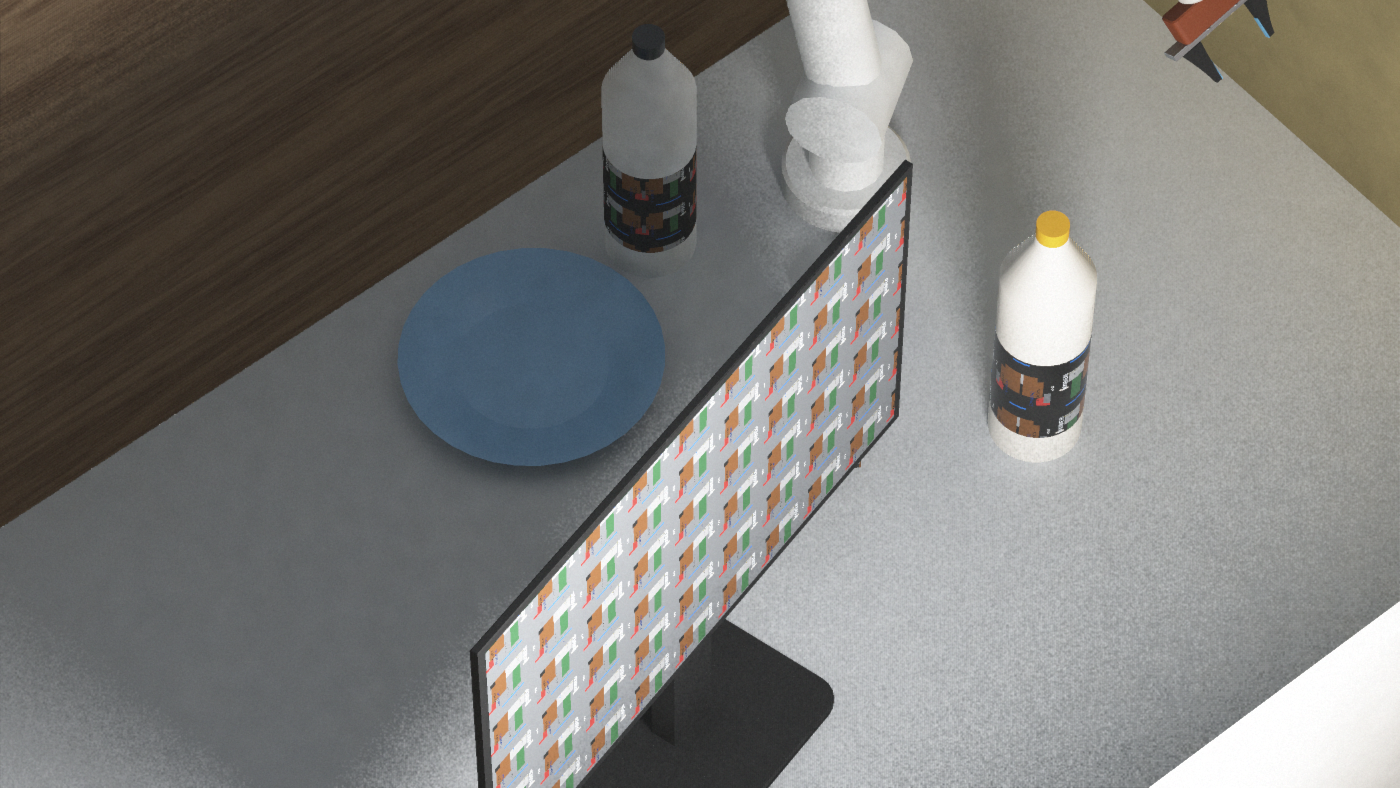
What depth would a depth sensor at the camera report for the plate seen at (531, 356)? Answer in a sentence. The plate seen at (531, 356) has a depth from the camera of 5.06 m.
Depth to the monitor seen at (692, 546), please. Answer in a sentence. The z-distance from the camera to the monitor seen at (692, 546) is 4.55 m.
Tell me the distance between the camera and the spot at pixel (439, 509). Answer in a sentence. Looking through the camera, the spot at pixel (439, 509) is about 4.96 m away.
